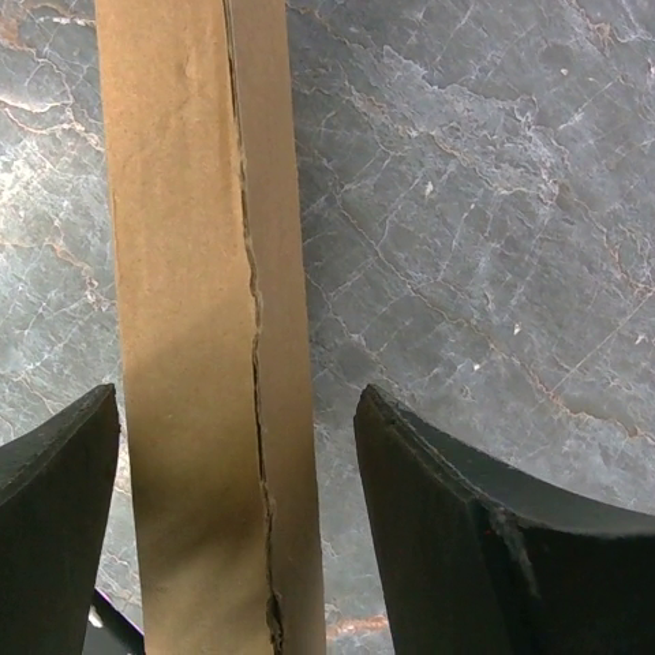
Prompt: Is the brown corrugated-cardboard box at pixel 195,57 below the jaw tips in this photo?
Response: No.

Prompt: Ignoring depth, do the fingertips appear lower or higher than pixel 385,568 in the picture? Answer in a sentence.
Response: In the picture, the fingertips appear higher than pixel 385,568.

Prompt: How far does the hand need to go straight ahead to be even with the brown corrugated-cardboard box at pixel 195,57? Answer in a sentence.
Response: In the pointing direction, the distance still to close between the jaws and the brown corrugated-cardboard box at pixel 195,57 is 1.1in.

